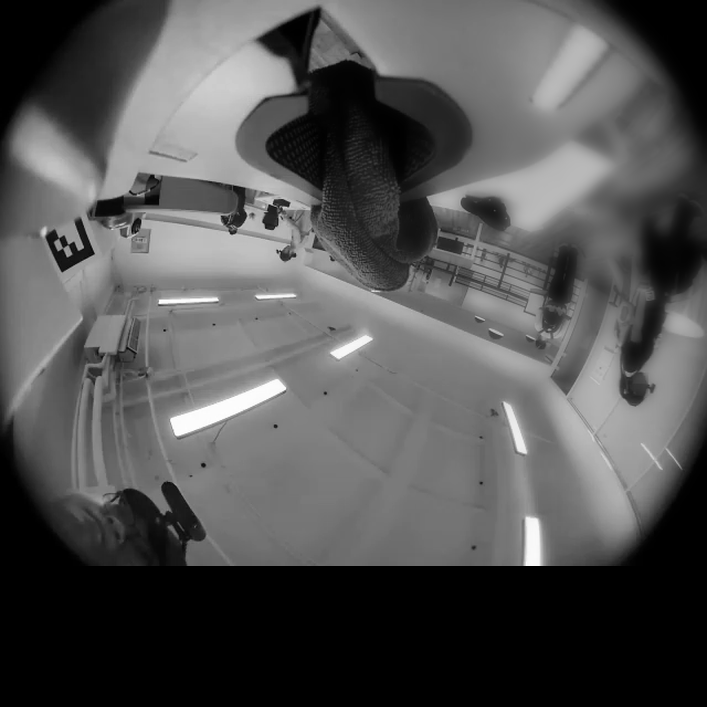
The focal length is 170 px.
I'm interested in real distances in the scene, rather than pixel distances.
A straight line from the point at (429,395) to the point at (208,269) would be 6.6 m long.
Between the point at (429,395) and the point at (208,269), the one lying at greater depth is the point at (208,269).
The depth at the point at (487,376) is 3.0 m.
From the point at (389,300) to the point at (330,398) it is 2.9 m.
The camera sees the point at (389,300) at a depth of 4.5 m.
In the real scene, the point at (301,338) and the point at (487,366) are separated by 4.5 m, point to point.
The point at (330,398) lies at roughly 2.6 m from the camera.
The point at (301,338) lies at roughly 3.9 m from the camera.
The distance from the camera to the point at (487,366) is 3.1 m.
